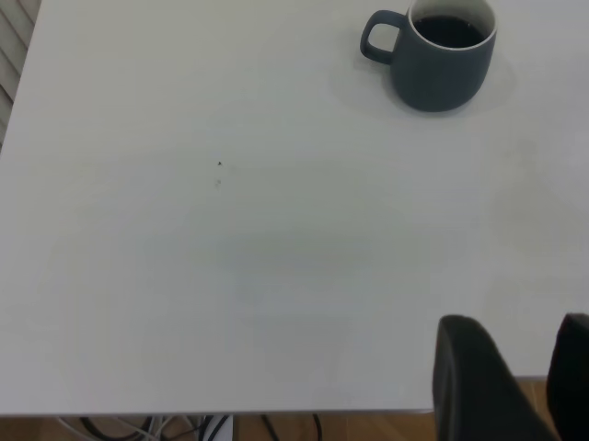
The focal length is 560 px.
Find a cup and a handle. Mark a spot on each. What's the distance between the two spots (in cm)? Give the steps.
Cup: pixel (438, 60), depth ~ 50.9 cm
Handle: pixel (381, 17), depth ~ 54.2 cm
Difference across the image ~ 6.8 cm
Depth difference = 54.2 - 50.9 = 3.3 cm
Straight-line distance = sqrt(difference across the image**2 + depth difference**2) = sqrt(6.8**2 + 3.3**2) = 7.6 cm
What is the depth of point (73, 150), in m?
0.56
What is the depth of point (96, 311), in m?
0.48
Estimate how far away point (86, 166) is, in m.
0.55
